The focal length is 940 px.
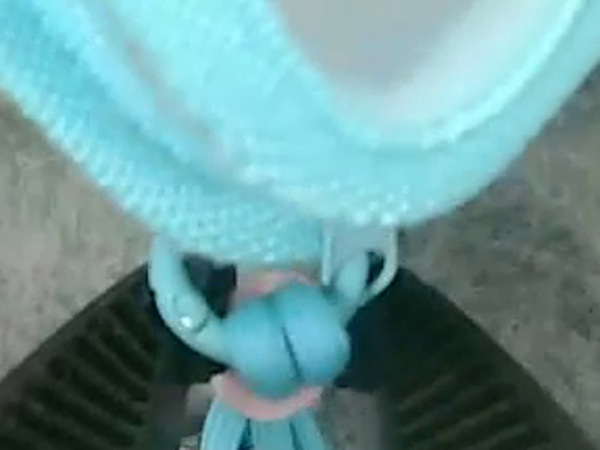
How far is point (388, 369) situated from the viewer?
11.0 centimetres

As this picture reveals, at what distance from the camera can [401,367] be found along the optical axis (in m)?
0.11

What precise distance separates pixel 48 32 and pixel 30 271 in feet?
0.24

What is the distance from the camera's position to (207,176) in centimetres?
10.6

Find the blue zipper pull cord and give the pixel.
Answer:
[278,338]

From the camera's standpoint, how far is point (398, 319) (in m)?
0.12

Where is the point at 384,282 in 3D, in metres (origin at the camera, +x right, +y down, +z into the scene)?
(0.011, 0.007, 0.123)

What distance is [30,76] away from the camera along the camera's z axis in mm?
99

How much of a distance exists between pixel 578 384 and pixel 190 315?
0.09 meters

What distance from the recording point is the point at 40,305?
0.16m

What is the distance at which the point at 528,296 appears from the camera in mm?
166

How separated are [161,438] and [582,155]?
9.6 centimetres

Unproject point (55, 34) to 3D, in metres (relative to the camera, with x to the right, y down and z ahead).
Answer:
(-0.025, -0.020, 0.096)

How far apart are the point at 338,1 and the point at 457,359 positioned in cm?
7.2

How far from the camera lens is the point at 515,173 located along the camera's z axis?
164 mm
